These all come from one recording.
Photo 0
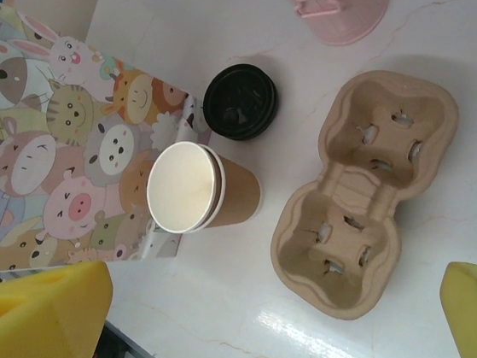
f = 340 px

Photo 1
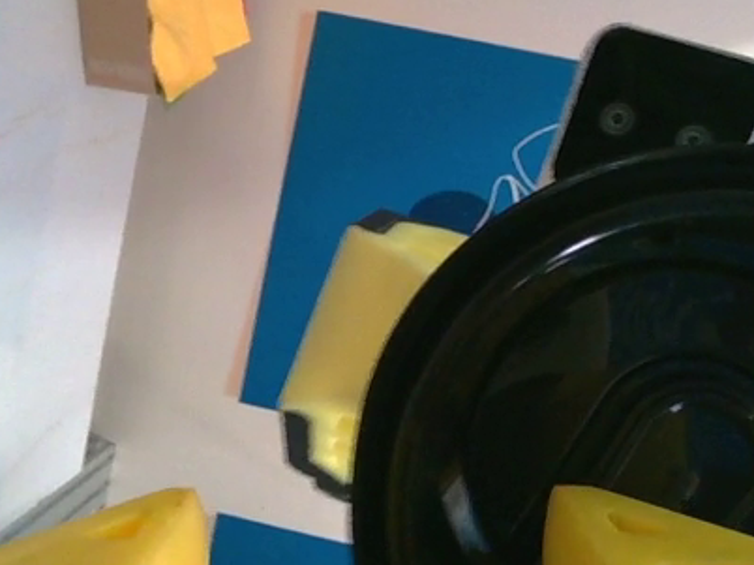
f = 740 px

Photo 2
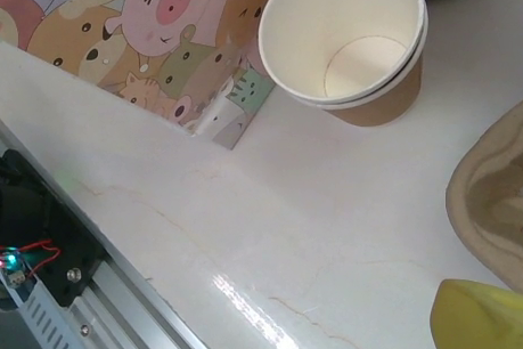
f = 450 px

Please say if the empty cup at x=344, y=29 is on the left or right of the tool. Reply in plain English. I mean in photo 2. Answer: I'd say right.
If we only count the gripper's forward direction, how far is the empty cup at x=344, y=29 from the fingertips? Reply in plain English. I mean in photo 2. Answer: Looks like 23.9 cm.
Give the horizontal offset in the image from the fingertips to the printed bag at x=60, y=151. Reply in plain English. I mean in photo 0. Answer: It comes to 17.7 cm to the left.
